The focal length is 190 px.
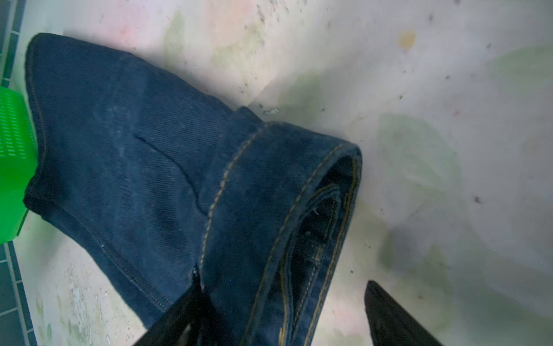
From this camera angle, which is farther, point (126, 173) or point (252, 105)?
point (126, 173)

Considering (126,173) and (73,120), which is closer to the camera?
(126,173)

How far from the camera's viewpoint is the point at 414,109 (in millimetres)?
100

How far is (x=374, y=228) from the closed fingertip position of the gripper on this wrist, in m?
0.062

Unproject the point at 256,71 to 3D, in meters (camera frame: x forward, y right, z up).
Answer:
(0.141, -0.015, 0.072)

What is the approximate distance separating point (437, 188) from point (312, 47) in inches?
4.06

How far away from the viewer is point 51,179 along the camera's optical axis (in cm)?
24.8

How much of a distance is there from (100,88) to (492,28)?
0.970 feet

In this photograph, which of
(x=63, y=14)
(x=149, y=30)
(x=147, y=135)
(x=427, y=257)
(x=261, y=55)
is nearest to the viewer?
(x=427, y=257)

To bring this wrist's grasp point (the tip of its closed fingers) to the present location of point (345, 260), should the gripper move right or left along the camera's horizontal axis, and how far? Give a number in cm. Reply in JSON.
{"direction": "right", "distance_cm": 4.1}

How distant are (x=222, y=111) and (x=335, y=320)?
152 millimetres

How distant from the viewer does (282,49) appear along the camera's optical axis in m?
0.131

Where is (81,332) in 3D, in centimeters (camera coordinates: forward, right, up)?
(32.9, -33.3, -24.4)

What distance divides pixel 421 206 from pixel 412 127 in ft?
0.126

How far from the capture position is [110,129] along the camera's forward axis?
18.5cm

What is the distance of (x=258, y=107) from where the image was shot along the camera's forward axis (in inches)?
5.58

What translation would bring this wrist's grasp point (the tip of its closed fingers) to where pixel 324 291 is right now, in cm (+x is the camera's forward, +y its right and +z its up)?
(2.3, 2.8, -1.4)

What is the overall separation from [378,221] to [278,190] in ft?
0.218

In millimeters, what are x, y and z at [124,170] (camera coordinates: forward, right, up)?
(178, -141, 6)

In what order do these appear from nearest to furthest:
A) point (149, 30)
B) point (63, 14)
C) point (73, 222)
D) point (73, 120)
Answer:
point (149, 30) → point (73, 120) → point (73, 222) → point (63, 14)

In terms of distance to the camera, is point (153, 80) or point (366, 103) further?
point (153, 80)

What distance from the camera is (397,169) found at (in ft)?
0.344

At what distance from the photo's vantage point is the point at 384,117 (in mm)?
106

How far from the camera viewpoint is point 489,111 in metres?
0.088

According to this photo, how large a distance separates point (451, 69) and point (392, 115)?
30 millimetres

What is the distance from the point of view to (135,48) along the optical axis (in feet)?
0.673

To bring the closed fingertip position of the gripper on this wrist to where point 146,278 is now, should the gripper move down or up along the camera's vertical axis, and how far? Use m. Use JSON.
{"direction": "down", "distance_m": 0.035}
